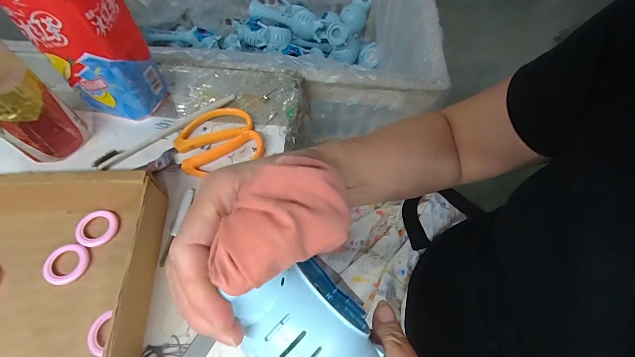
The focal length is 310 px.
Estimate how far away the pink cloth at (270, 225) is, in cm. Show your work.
Edges: (208, 271), (347, 203)
Real size parallel to the image plane: about 7.7 cm
Size in pixels = sqrt((347 - 208)^2 + (271 - 203)^2) = 155 px
Depth = focal length * real size / size in pixels = 310 * 7.7 / 155 = 15.4 cm
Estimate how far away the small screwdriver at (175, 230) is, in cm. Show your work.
Edges: (194, 188), (159, 265)
Real size parallel to the image plane: about 8.8 cm
Size in pixels = sqrt((194 - 159)^2 + (265 - 188)^2) = 85 px
Depth = focal length * real size / size in pixels = 310 * 8.8 / 85 = 32.1 cm
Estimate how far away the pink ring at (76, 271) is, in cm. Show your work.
Edges: (43, 264), (89, 264)
Real size parallel to the image plane: about 4.3 cm
Size in pixels = 89 - 43 = 46 px
Depth = focal length * real size / size in pixels = 310 * 4.3 / 46 = 29.0 cm
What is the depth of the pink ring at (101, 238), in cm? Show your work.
Edges: (75, 228), (118, 228)
Real size parallel to the image plane: about 4.3 cm
Size in pixels = 118 - 75 = 43 px
Depth = focal length * real size / size in pixels = 310 * 4.3 / 43 = 31.0 cm
